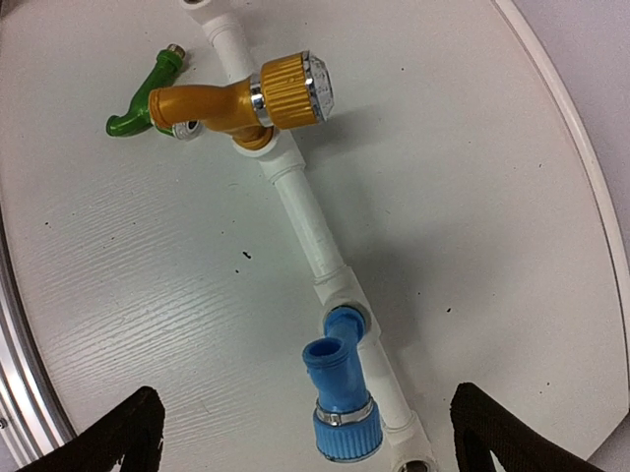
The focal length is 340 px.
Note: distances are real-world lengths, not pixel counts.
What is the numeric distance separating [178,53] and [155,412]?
1.022 feet

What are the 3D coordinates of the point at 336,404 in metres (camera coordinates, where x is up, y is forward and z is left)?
(-0.084, 0.156, -0.014)

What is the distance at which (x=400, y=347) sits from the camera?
11.83 inches

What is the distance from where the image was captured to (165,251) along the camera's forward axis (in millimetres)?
279

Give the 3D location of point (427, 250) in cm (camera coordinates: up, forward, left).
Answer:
(-1.3, 31.4, -11.6)

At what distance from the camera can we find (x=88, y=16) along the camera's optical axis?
0.945ft

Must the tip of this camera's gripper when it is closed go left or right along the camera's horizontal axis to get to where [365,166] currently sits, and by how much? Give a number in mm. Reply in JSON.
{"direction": "right", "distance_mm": 52}

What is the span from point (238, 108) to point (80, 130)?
0.746 ft

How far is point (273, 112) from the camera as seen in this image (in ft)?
0.543

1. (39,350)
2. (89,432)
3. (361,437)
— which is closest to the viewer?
(89,432)

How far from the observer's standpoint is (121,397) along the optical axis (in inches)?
10.14

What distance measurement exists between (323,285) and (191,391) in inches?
6.06

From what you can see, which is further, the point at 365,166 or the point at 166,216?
the point at 365,166

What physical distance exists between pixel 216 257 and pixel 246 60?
0.174m

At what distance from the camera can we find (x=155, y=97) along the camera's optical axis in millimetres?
143

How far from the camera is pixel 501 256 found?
1.073 ft

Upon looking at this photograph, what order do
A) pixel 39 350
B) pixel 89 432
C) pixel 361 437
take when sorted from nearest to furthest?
pixel 89 432
pixel 361 437
pixel 39 350

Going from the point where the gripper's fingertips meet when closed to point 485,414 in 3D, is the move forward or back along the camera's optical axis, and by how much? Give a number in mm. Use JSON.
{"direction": "back", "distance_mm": 21}

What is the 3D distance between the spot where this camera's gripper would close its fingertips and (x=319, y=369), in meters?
0.052

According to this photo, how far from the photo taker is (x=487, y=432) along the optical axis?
7.0cm

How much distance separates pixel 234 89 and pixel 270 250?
158 millimetres

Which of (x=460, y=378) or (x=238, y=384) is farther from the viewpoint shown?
(x=460, y=378)

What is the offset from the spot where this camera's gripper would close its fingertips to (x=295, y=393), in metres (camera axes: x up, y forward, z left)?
(-0.090, 0.189, 0.013)

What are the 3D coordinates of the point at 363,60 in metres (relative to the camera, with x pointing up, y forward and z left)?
(0.190, 0.327, -0.060)

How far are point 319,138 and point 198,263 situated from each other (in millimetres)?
159

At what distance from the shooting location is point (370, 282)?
0.303 metres
